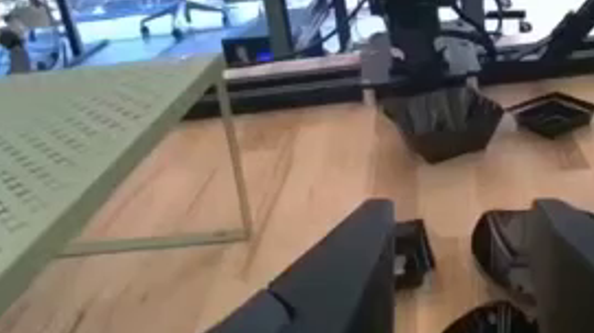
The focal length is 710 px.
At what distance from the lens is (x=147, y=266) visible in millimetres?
518

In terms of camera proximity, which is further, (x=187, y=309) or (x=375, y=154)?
(x=375, y=154)

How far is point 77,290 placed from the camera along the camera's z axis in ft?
1.673

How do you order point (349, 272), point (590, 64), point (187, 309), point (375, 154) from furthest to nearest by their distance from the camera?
point (590, 64), point (375, 154), point (187, 309), point (349, 272)

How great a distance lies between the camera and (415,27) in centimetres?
68.6

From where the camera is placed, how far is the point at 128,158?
0.341m

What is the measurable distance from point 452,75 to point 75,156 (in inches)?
17.12

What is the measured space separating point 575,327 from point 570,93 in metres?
0.627

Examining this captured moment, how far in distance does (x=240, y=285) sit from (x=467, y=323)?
0.600 feet

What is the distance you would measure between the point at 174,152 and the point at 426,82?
10.05 inches

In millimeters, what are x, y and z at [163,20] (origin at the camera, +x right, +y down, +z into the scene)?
(-750, -841, 4167)

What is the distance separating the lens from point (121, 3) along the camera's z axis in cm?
416.8

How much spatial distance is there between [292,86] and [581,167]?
1.176ft

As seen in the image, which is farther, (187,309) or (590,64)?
(590,64)

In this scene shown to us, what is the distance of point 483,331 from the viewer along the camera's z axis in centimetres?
32.5

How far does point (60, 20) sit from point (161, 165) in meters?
3.772

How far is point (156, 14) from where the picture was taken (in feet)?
13.648

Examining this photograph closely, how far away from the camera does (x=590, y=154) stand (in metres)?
0.535

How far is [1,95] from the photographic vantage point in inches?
18.45

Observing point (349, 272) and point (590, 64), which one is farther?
point (590, 64)

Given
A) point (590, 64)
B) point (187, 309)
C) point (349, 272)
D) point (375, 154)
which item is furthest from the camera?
point (590, 64)

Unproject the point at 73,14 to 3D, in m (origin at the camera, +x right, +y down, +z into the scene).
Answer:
(-1.263, -0.882, 4.235)

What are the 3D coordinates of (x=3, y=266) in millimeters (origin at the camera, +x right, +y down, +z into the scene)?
(-97, 33, 256)
